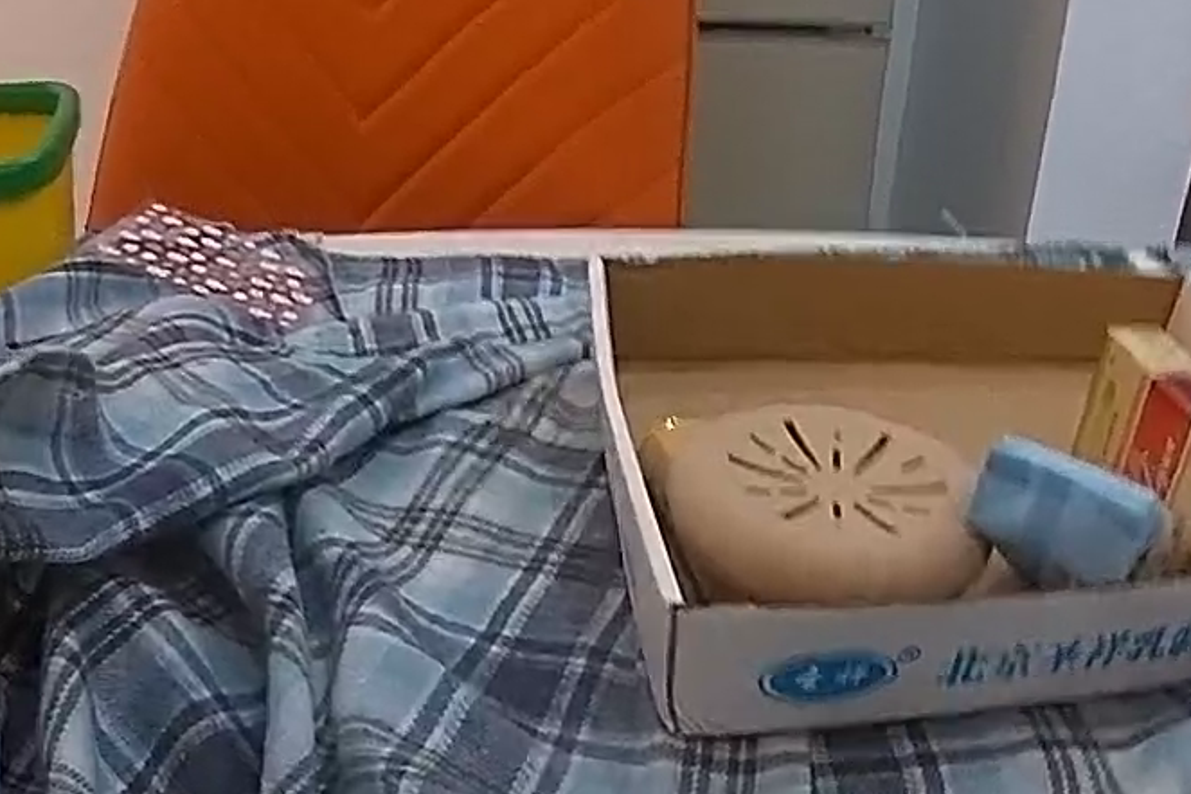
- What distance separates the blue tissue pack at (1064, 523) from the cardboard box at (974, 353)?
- 18.5 cm
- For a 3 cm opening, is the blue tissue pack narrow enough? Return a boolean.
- false
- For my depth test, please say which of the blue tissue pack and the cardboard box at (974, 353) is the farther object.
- the cardboard box
